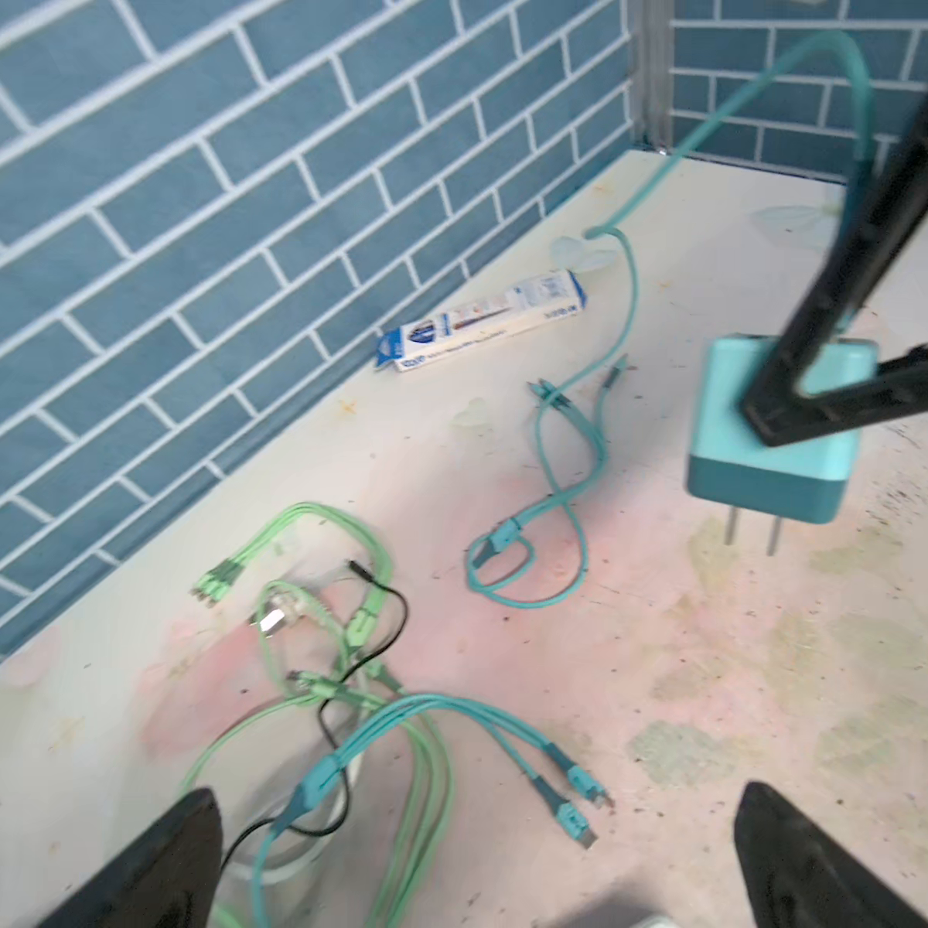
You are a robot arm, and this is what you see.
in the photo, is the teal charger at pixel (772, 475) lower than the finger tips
no
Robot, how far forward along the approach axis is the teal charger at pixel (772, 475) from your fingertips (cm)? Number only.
6.9
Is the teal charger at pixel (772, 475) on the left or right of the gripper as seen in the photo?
right
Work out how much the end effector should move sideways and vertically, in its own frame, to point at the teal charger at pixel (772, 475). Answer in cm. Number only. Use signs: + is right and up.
[8.4, 3.1]
